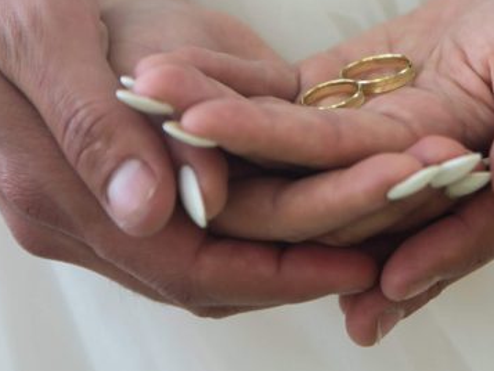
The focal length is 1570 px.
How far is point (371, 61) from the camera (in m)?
0.504
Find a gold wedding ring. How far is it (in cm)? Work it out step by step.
Position in the image: (381, 68)
Edges: (342, 75), (414, 71)
Size in pixels = √((414 − 342)² + (75 − 71)²) = 72 px
Physical size ≈ 2.3 cm
Distance from the camera = focal length × physical size / size in pixels = 1570 × 2.3 / 72 = 50.2 cm
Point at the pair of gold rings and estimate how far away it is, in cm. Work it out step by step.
Position in the image: (361, 82)
Edges: (300, 103), (413, 64)
Size in pixels = √((413 − 300)² + (103 − 64)²) = 120 px
Physical size ≈ 3.8 cm
Distance from the camera = focal length × physical size / size in pixels = 1570 × 3.8 / 120 = 49.7 cm
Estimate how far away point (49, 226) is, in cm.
46.1
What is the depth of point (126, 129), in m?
0.432
